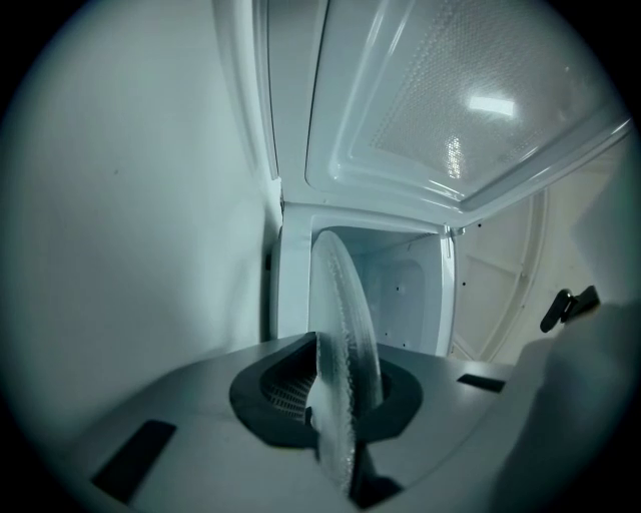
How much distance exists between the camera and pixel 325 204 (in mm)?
138

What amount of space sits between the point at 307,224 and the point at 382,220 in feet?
0.27

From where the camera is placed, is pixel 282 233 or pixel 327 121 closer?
pixel 327 121

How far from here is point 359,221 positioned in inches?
6.16

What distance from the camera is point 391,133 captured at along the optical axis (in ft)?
0.23

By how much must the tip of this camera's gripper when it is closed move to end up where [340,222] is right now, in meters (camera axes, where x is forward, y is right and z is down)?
(0.052, 0.013, -0.090)

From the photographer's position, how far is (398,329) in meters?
0.27

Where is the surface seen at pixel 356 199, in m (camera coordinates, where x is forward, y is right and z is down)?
(0.127, 0.032, -0.050)

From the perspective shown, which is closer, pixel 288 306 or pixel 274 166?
pixel 274 166

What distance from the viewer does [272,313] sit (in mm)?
138

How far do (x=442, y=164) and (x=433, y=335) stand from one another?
20.2cm

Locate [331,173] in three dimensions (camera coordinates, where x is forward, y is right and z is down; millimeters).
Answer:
(100, 8, -59)

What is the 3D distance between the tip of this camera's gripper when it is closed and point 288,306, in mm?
43

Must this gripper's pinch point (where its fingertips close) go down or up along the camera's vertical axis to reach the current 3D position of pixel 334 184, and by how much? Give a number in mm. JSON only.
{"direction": "up", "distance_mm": 109}

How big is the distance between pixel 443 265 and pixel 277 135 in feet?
0.73

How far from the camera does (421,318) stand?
199 mm

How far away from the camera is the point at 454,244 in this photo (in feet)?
0.56

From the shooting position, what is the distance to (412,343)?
21.4cm

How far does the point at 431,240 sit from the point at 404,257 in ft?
0.23

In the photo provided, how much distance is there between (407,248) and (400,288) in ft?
0.28

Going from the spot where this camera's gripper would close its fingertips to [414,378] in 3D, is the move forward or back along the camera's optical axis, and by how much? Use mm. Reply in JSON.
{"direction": "back", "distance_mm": 65}

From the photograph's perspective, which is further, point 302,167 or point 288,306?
point 288,306

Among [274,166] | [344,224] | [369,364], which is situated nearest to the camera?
[369,364]

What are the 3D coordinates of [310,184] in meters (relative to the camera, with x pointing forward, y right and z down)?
(0.111, -0.007, -0.055)

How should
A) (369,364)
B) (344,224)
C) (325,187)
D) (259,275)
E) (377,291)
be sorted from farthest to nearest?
(377,291), (344,224), (259,275), (325,187), (369,364)

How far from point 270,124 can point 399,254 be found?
0.890 feet

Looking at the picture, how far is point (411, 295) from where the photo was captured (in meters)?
0.24
